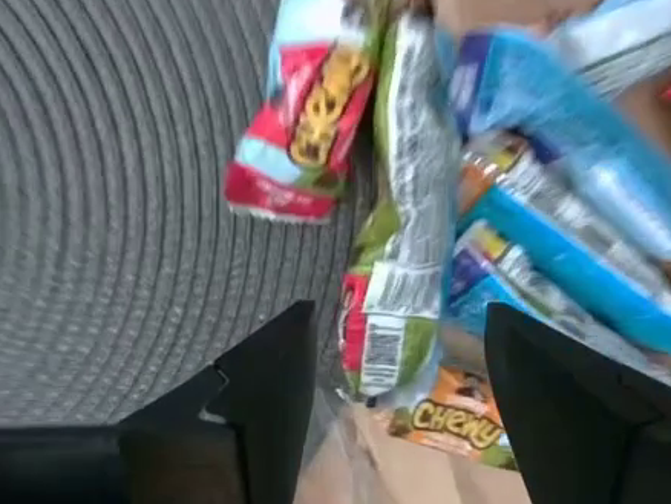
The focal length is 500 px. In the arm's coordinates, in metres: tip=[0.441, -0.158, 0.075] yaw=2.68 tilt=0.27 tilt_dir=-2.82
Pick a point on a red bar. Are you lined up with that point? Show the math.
Red bar: at (308, 109)
Where the gripper would land: (374, 290)
Error right in the picture ≈ -0.016 m
Error up in the picture ≈ 0.049 m
Picture right, in the arm's axes = (cos(yaw), sin(yaw)) = (cos(2.68), sin(2.68)) = (-0.895, 0.445)
Picture up, in the arm's axes = (-sin(yaw), cos(yaw)) = (-0.445, -0.895)
Move = error right · picture right + error up · picture up = -0.016 · (-0.895, 0.445) + 0.049 · (-0.445, -0.895) = (-0.007, -0.051) m
Goal = tip + move = (0.441, -0.158) + (-0.007, -0.051) = (0.434, -0.209) m
Distance to move = √((-0.007)² + (-0.051)²) = 0.051 m
Lined up (within 0.02 m)? 0.051 ≥ 0.02, so no
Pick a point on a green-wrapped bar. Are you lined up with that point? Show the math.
Green-wrapped bar: at (396, 247)
Where the gripper would land: (374, 290)
Error right in the picture ≈ 0.006 m
Error up in the picture ≈ 0.012 m
Picture right, in the arm's axes = (cos(yaw), sin(yaw)) = (cos(2.68), sin(2.68)) = (-0.895, 0.445)
Picture up, in the arm's axes = (-sin(yaw), cos(yaw)) = (-0.445, -0.895)
Move = error right · picture right + error up · picture up = 0.006 · (-0.895, 0.445) + 0.012 · (-0.445, -0.895) = (-0.011, -0.008) m
Goal = tip + move = (0.441, -0.158) + (-0.011, -0.008) = (0.430, -0.166) m
Distance to move = √((-0.011)² + (-0.008)²) = 0.014 m
Lined up (within 0.02 m)? 0.014 < 0.02, so yes
